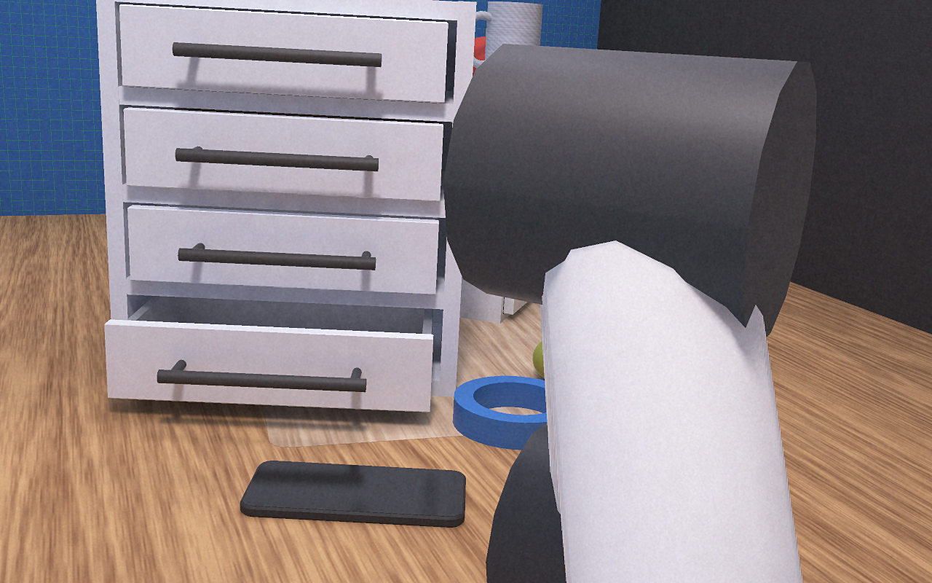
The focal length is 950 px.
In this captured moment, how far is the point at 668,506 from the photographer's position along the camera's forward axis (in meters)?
0.26

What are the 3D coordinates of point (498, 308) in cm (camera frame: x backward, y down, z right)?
(-111.6, 2.0, 3.8)

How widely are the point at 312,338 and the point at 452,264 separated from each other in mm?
147

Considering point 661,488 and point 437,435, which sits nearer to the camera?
point 661,488

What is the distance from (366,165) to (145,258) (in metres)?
0.22

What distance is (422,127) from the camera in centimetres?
81.1

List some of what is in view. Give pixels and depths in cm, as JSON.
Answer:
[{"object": "phone", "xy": [356, 494], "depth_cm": 67.6}]

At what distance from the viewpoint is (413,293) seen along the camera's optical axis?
0.85 metres

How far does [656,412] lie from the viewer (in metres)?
0.27

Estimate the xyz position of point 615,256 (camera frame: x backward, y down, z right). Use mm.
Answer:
(-283, -10, 44)

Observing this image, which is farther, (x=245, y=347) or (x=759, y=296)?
(x=245, y=347)

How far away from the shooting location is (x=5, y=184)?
1541mm

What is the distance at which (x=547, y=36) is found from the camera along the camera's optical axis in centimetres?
183.0

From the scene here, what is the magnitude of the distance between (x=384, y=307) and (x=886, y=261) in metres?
0.68

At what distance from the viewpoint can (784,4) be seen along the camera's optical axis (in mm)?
1383

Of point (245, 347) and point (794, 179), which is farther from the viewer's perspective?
point (245, 347)

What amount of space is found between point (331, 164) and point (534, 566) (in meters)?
0.48

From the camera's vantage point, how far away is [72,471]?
2.312 feet
